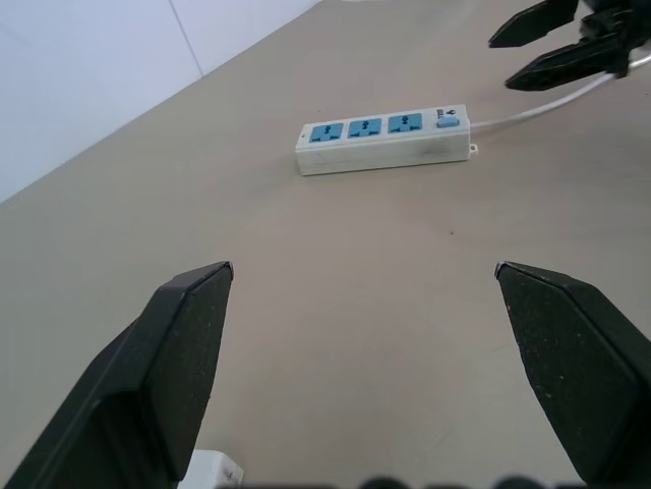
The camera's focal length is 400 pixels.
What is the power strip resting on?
The power strip is resting on a beige surface.
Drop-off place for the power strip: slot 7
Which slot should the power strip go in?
Slot 7
which is nearer, the spot at (210, 473) or the surface at (295, 161)
the spot at (210, 473)
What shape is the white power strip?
The power strip is a long rectangular box.
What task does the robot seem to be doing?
Handling a power strip or plugging something in
